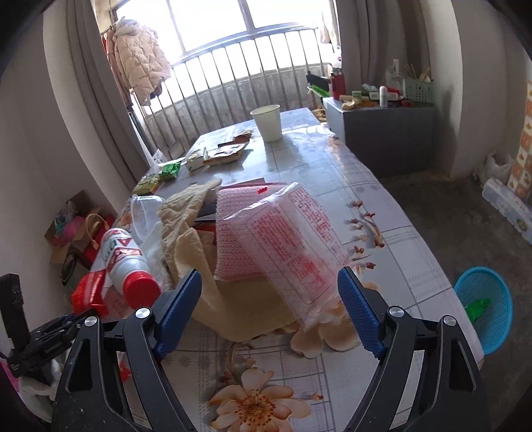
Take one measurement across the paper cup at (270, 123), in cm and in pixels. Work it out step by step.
Real size ≈ 6.0 cm
Edge pixels: (256, 126), (281, 121)
Size in pixels = √((281 − 256)² + (126 − 121)²) = 25 px
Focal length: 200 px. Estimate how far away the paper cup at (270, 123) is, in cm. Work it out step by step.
Depth = focal length × real size ÷ size in pixels = 200 × 6.0 ÷ 25 = 48.0 cm
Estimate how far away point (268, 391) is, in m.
0.13
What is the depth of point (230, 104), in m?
1.90
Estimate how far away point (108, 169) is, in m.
0.96
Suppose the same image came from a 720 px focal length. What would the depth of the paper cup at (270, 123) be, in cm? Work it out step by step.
Depth = focal length × real size ÷ size in pixels = 720 × 6.0 ÷ 25 = 172.8 cm
